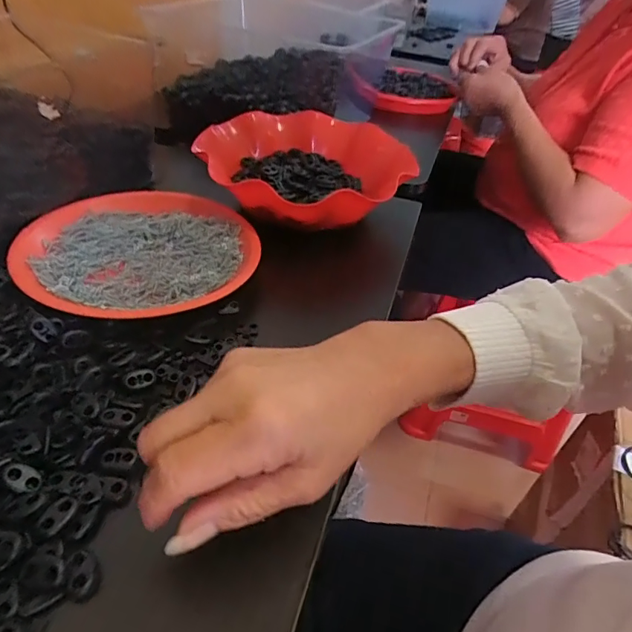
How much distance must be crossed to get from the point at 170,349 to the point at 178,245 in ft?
0.443

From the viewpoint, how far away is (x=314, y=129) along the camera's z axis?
594 millimetres

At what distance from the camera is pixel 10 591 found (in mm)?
211

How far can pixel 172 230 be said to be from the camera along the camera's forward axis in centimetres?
44.2

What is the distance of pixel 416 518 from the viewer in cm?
110.6

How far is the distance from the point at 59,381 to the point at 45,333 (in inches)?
1.77

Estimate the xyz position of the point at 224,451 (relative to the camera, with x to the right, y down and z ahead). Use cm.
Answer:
(-3.7, 5.4, 18.6)

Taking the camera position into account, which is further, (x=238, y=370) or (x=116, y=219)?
(x=116, y=219)

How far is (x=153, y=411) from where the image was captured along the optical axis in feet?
0.964

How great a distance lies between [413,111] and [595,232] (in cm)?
39.2

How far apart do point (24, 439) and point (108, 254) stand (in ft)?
0.663

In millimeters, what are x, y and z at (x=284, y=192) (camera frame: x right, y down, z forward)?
(-32, -124, 467)

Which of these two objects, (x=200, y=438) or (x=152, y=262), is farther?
(x=152, y=262)

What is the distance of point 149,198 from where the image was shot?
473 millimetres

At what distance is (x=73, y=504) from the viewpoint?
23.9 centimetres

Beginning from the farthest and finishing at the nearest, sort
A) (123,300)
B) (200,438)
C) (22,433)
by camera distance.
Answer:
(123,300) → (22,433) → (200,438)

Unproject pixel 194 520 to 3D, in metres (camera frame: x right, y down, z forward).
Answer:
(-0.052, 0.087, 0.198)

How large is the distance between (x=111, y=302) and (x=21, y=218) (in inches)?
5.08

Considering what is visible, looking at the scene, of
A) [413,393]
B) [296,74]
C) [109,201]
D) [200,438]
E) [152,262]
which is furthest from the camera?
[296,74]

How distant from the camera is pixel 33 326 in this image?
1.035ft

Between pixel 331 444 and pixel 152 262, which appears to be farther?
pixel 152 262

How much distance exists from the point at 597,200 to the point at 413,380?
60.7 cm

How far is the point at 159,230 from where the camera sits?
1.446 ft
